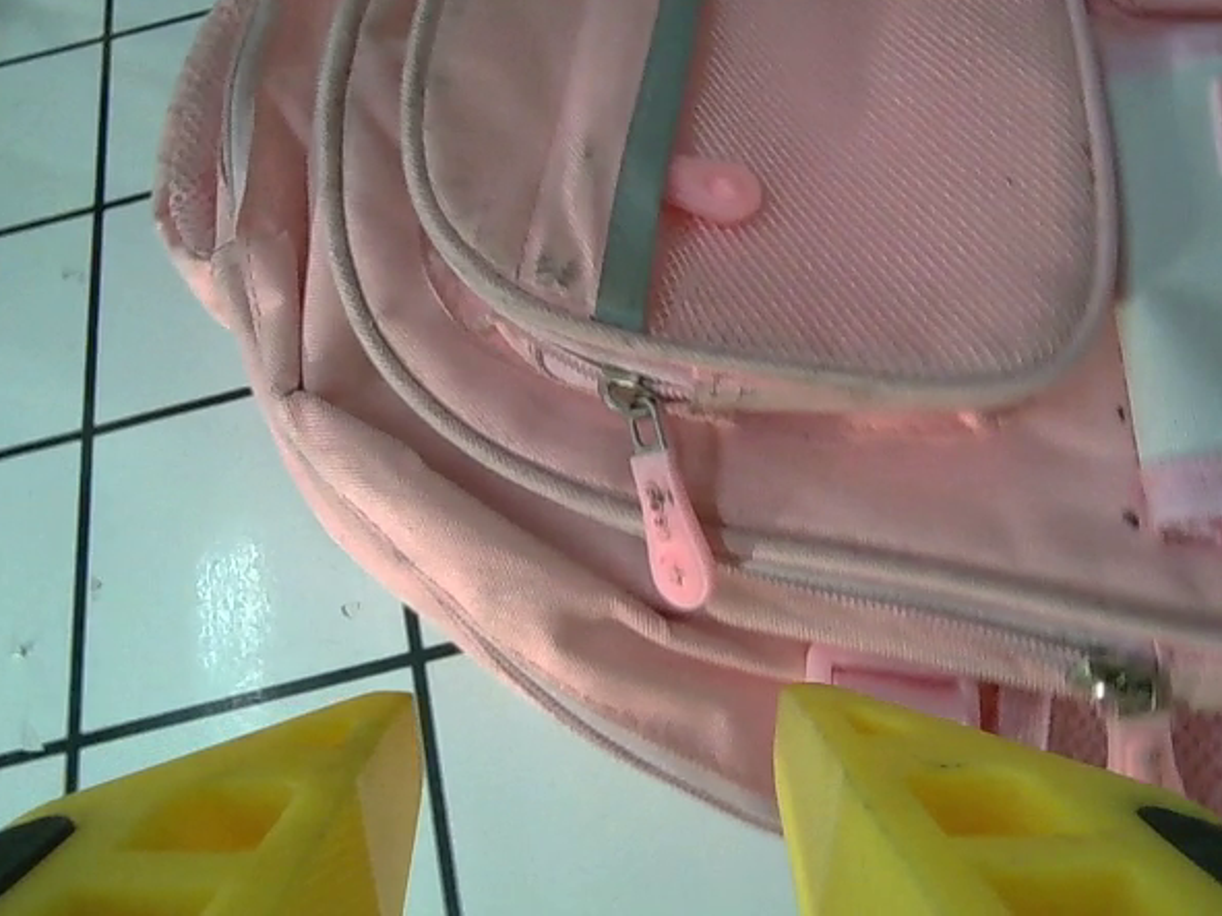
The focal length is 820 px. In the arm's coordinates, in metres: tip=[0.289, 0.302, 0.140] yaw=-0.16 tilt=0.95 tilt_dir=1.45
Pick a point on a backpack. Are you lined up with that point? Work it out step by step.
Backpack: pixel (805, 191)
Where the gripper would land if it went straight down: (625, 797)
Error right in the picture ≈ 0.044 m
Error up in the picture ≈ 0.109 m
Picture right, in the arm's axes = (cos(yaw), sin(yaw)) = (cos(-0.16), sin(-0.16)) = (0.987, -0.159)
Picture up, in the arm's axes = (-sin(yaw), cos(yaw)) = (0.159, 0.987)
Move = error right · picture right + error up · picture up = 0.044 · (0.987, -0.159) + 0.109 · (0.159, 0.987) = (0.061, 0.101) m
New position = tip + move = (0.289, 0.302) + (0.061, 0.101) = (0.350, 0.403) m
Distance to move = √(0.061² + 0.101²) = 0.118 m
Lined up (within 0.02 m)? 0.118 ≥ 0.02, so no
